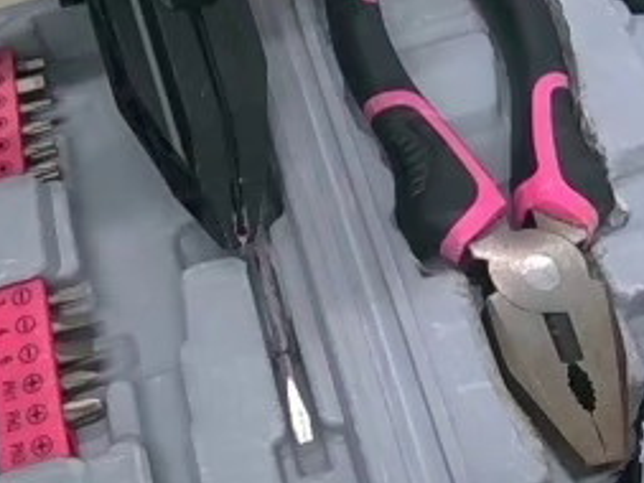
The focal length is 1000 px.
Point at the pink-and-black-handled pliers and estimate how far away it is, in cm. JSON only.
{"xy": [523, 242], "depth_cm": 21.6}
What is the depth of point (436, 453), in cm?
20.2
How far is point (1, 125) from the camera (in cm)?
26.0
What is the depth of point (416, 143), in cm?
22.6
